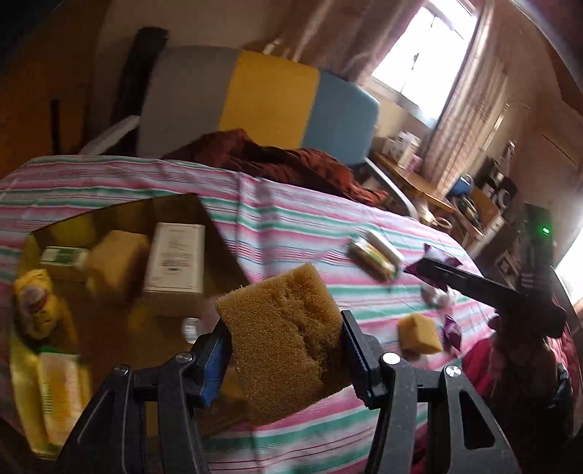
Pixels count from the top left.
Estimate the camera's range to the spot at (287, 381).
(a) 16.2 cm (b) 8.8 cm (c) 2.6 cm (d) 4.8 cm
b
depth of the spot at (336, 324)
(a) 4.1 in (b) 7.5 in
a
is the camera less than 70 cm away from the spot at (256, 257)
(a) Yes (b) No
a
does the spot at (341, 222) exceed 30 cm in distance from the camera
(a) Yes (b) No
a
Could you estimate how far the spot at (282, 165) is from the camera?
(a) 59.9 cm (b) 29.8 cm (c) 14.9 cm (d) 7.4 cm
a
